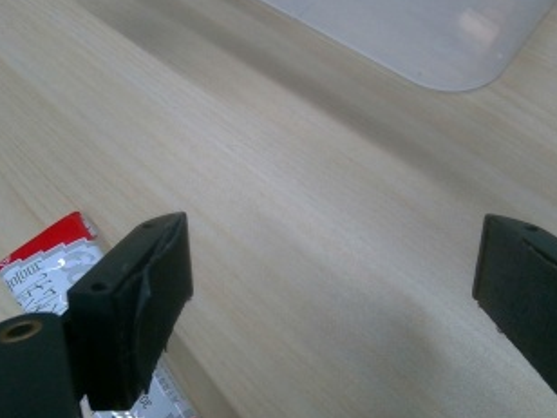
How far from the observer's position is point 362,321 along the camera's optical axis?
4.96 inches

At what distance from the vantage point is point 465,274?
13.1 centimetres

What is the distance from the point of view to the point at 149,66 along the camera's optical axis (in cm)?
19.3

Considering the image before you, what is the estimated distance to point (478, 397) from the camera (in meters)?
0.113

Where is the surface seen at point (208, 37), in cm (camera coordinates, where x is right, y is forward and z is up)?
(-3.5, 20.0, 8.7)

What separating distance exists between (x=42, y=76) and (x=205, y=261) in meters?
0.134

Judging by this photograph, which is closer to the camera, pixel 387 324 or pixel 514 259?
pixel 514 259

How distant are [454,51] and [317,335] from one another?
14.6 centimetres

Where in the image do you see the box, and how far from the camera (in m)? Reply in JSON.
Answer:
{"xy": [447, 37], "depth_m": 0.185}

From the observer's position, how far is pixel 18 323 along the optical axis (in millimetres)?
65

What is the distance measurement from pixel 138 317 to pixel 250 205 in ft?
0.277

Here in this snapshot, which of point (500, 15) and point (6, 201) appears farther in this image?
point (500, 15)

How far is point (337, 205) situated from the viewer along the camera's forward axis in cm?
14.7

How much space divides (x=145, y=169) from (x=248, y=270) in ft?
0.208

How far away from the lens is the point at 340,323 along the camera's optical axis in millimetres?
126

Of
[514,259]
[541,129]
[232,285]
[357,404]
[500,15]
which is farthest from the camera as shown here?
[500,15]

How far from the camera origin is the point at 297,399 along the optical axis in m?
0.116

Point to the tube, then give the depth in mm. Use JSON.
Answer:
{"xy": [49, 263], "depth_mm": 142}

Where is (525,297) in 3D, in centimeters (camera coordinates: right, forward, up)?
(5.0, 7.7, -1.8)
